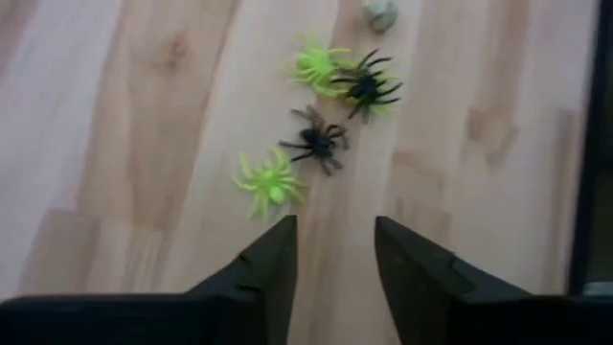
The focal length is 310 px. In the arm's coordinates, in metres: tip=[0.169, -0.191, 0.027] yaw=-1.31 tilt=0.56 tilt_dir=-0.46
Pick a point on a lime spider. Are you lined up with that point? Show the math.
Lime spider: at (270, 184)
Where the gripper would land: (304, 221)
Gap right in the image ≈ -0.015 m
Gap up in the image ≈ 0.016 m
Image right, in the arm's axes = (cos(yaw), sin(yaw)) = (cos(-1.31), sin(-1.31)) = (0.258, -0.966)
Image up, in the arm's axes = (-sin(yaw), cos(yaw)) = (0.966, 0.258)
Move = gap right × image right + gap up × image up = -0.015 × (0.258, -0.966) + 0.016 × (0.966, 0.258) = (0.012, 0.019) m
Goal = tip + move = (0.169, -0.191) + (0.012, 0.019) = (0.181, -0.172) m
Length of the move = √(0.012² + 0.019²) = 0.022 m
Lined up (within 0.02 m)? 0.022 ≥ 0.02, so no
